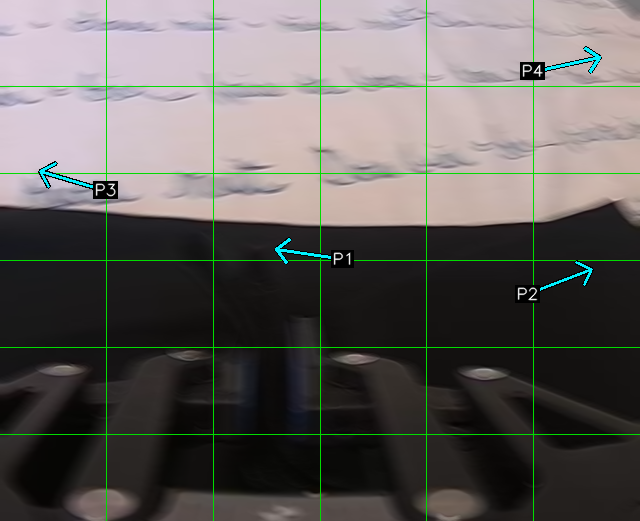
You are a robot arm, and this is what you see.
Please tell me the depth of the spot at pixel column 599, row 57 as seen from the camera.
approx. 43.5 cm

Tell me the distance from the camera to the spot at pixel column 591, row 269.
approx. 24.7 cm

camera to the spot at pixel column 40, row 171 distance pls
approx. 21.6 cm

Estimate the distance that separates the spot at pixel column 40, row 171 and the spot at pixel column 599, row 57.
approx. 42.9 cm

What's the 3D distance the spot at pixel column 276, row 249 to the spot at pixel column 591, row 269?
approx. 14.2 cm

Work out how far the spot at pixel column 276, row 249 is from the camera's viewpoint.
approx. 21.1 cm

